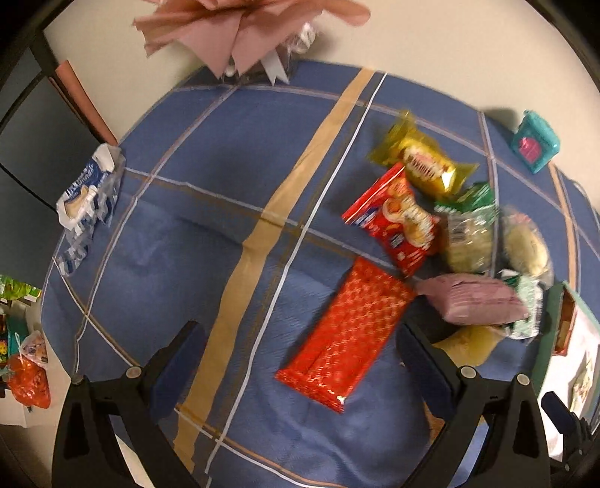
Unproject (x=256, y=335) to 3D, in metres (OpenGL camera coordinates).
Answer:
(-0.035, -0.063, -0.180)

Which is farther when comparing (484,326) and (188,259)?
(188,259)

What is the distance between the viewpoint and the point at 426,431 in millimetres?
136

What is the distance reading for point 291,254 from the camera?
201mm

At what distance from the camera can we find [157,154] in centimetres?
27.6

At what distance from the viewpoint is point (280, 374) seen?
0.162m

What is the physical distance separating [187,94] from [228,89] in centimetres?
10.6

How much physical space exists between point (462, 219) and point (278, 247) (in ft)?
0.527

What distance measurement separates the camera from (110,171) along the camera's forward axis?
0.797 feet

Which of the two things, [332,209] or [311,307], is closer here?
[311,307]

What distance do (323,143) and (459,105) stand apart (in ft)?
0.972

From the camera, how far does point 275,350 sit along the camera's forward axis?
6.87 inches

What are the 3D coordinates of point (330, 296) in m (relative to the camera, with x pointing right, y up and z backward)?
(0.026, -0.032, -0.186)

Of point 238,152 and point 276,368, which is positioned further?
point 238,152

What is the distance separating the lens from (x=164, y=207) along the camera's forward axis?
236mm

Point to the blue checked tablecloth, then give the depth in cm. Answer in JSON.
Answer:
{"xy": [188, 244], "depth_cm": 21.4}

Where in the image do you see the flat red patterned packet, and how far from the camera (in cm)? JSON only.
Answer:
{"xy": [345, 334], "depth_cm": 16.8}

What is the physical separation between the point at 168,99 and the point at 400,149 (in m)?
0.470

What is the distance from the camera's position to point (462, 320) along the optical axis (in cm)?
12.6
